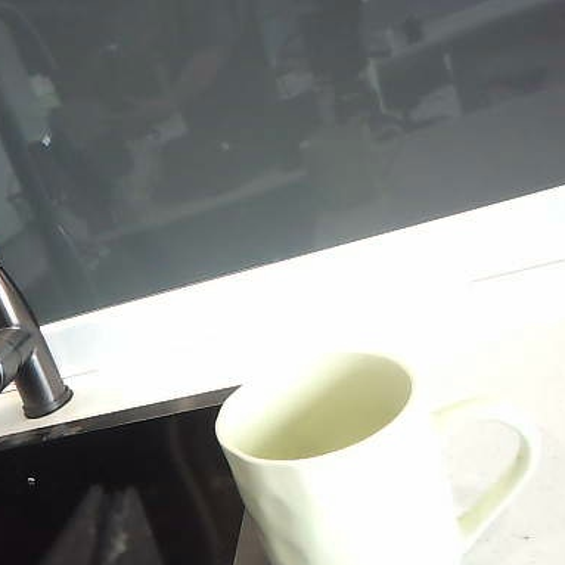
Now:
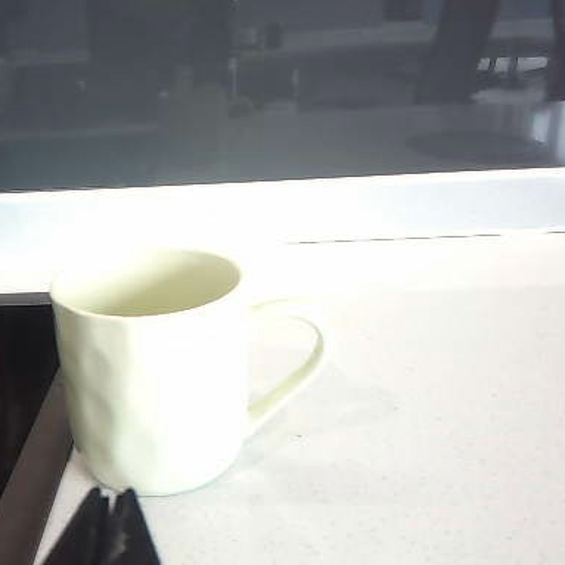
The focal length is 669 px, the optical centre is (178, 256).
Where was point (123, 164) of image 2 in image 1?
[275, 237]
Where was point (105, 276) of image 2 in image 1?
[270, 398]
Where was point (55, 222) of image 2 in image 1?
[222, 308]
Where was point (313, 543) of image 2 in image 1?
out of view
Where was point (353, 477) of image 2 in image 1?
out of view
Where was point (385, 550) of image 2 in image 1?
out of view
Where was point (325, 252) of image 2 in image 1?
[518, 284]
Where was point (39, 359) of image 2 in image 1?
hidden
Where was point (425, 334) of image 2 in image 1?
out of view
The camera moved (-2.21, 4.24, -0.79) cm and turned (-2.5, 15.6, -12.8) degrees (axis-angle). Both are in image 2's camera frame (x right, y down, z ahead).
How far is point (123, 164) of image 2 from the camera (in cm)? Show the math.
Same point in image 1: (275, 237)
Lens distortion: small
Corrected for the turn = (275, 237) rotated by (2.5, -15.6, 12.8) degrees = (98, 209)
Disparity in y = 209 − 164 = 45 px
Pixels from centre = 209 − 256 = -47 px
Depth = (focal length × move down − pixels from centre × move ahead) / disparity = (669 × 4.24 − (-47) × (-0.79)) / 45 = (2836.56 − 37.13) / 45 = 2799.43 / 45 = 62.2 cm
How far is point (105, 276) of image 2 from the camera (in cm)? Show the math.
Same point in image 1: (270, 398)
Lens distortion: small
Corrected for the turn = (270, 398) rotated by (2.5, -15.6, 12.8) degrees = (58, 365)
Disparity in y = 365 − 276 = 89 px
Pixels from centre = 365 − 256 = 109 px
Depth = (focal length × move down − pixels from centre × move ahead) / disparity = (669 × 4.24 − 109 × (-0.79)) / 89 = (2836.56 − (-86.11)) / 89 = 2922.67 / 89 = 32.8 cm
